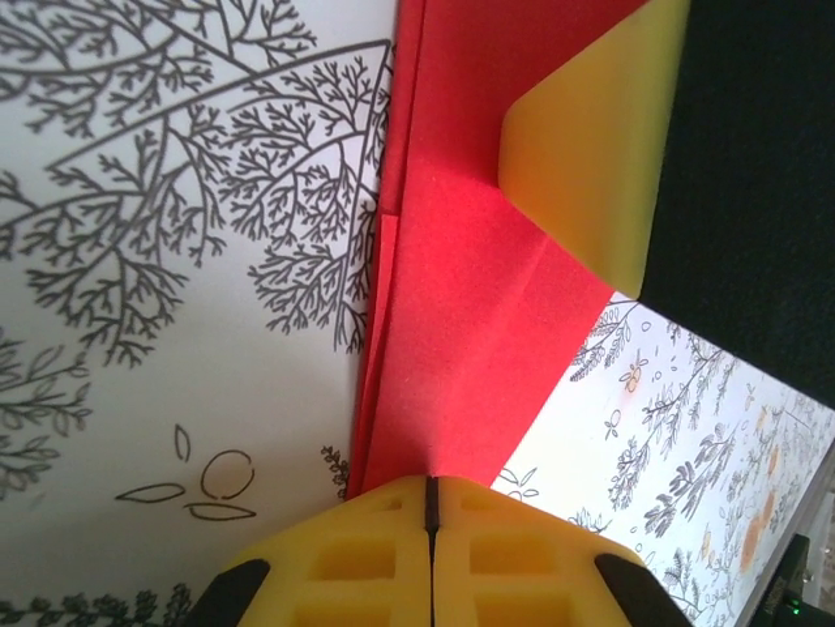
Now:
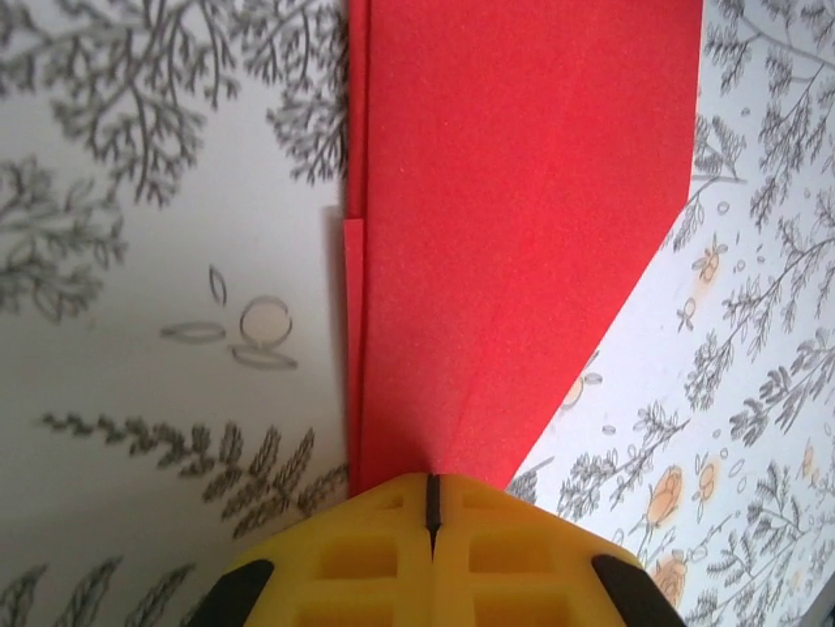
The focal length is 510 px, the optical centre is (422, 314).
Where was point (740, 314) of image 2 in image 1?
[656, 418]
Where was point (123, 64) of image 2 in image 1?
[109, 230]
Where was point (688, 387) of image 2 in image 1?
[611, 490]
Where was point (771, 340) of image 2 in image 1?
[680, 438]
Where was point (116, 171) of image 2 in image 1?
[88, 336]
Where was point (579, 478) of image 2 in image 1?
hidden
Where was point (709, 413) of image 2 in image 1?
[627, 512]
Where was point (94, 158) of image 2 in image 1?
[66, 324]
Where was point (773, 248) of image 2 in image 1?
[683, 358]
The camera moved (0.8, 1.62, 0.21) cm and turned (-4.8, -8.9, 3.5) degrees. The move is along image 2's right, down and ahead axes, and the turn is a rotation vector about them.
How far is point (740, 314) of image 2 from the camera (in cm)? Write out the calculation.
In image 1: (656, 418)
Lens distortion: small
Corrected for the turn = (656, 418) rotated by (4.8, 8.9, -3.5) degrees = (761, 363)
Parallax in y = 363 - 314 = 49 px
Pixels from centre = 363 - 314 = 49 px
Depth = (focal length * move down - pixels from centre * move ahead) / parallax = (510 * 1.62 - 49 * 0.21) / 49 = (826.2 - 10.29) / 49 = 815.91 / 49 = 16.7 cm
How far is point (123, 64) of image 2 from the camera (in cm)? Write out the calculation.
In image 1: (109, 230)
Lens distortion: small
Corrected for the turn = (109, 230) rotated by (4.8, 8.9, -3.5) degrees = (200, 210)
Parallax in y = 210 - 64 = 146 px
Pixels from centre = 210 - 314 = -104 px
Depth = (focal length * move down - pixels from centre * move ahead) / parallax = (510 * 1.62 - (-104) * 0.21) / 146 = (826.2 - (-21.84)) / 146 = 848.04 / 146 = 5.8 cm
